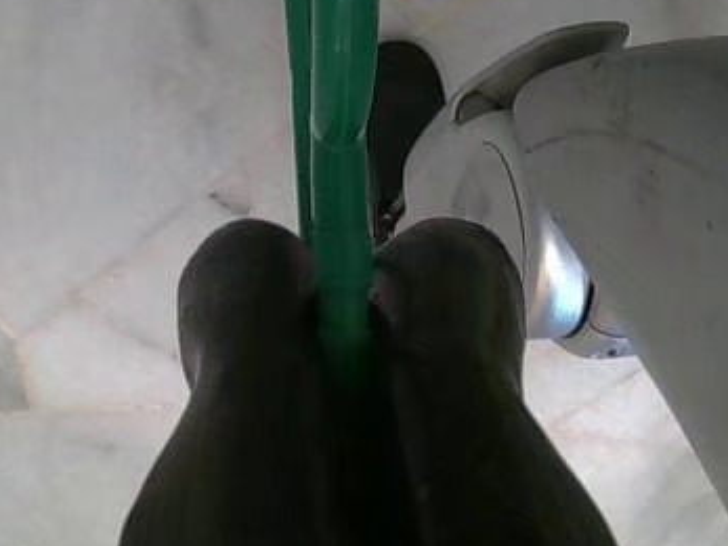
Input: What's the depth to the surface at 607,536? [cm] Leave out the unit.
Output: 6.8
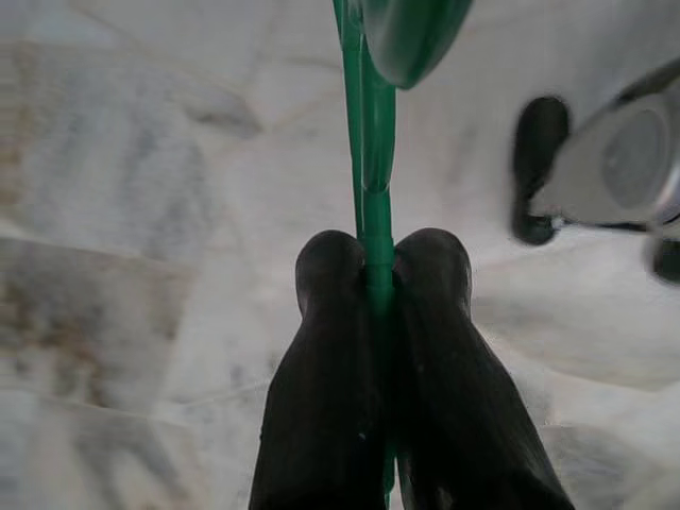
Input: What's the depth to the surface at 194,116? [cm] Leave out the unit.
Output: 59.5
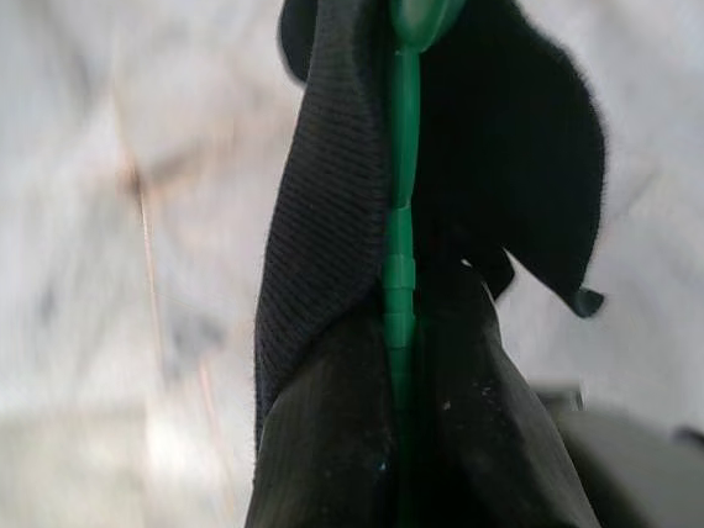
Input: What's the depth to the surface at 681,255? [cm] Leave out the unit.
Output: 61.4
